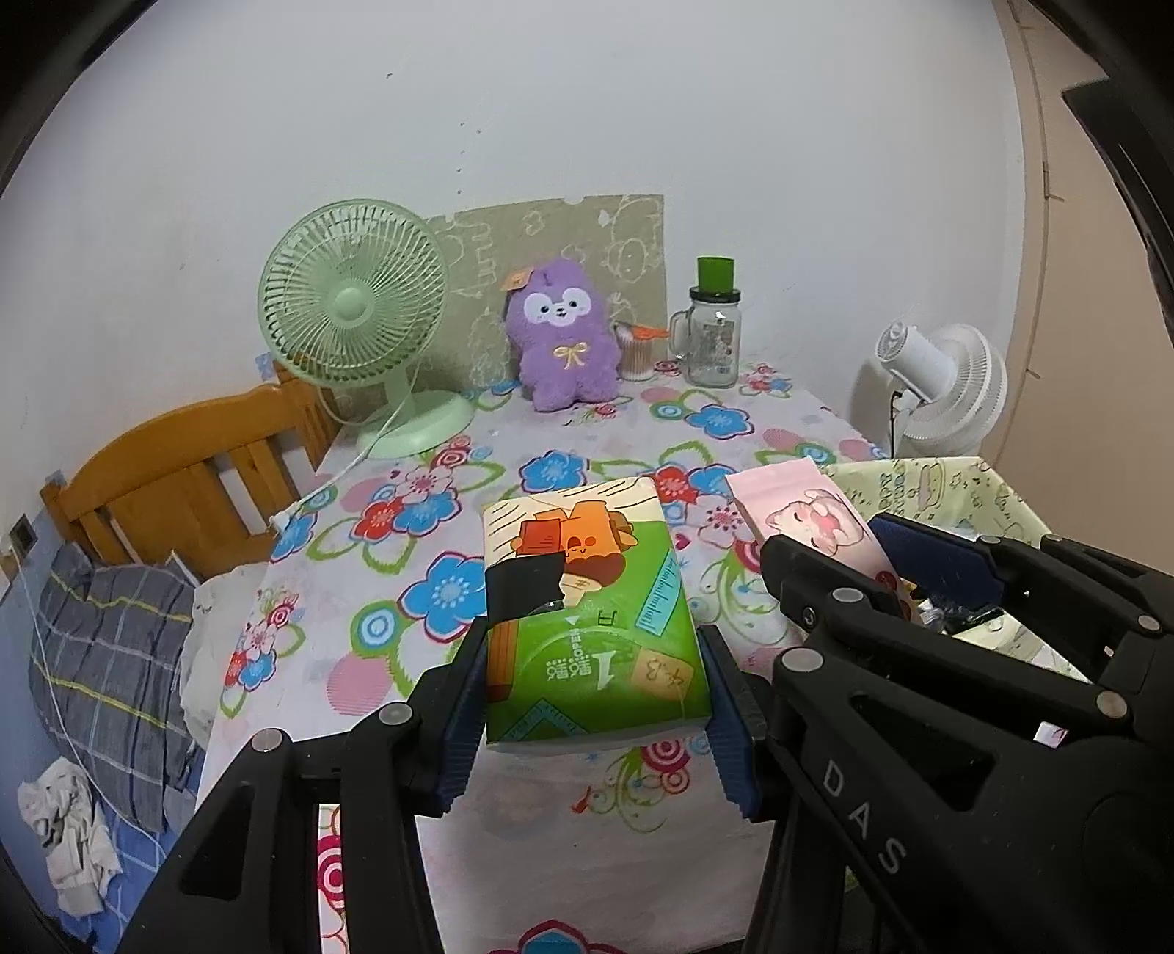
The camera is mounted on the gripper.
Which way, left or right, should the green fan be dragged across the image to reach the green tissue pack?
=> Right
When the green tissue pack is moved to the green fan, is the motion up or down in the image?
=> Up
Look at the green fan. Is the green tissue pack closer to the camera than that, or farther?
=> Closer
In the picture, would the green lid be moved right or left to get to the green fan?
=> Left
